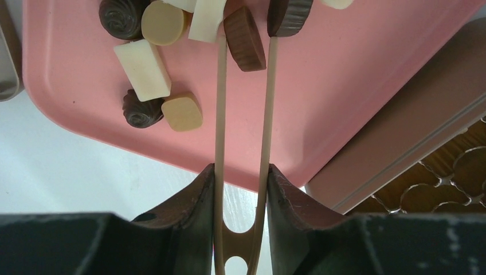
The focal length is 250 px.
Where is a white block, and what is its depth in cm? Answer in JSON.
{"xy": [137, 54], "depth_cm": 14.2}
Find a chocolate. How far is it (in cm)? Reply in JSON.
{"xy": [142, 113], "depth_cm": 16.5}
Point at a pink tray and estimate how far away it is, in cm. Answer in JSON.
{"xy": [361, 47], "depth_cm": 15.9}
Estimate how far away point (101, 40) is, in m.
0.150
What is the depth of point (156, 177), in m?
0.230
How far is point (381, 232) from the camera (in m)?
0.032
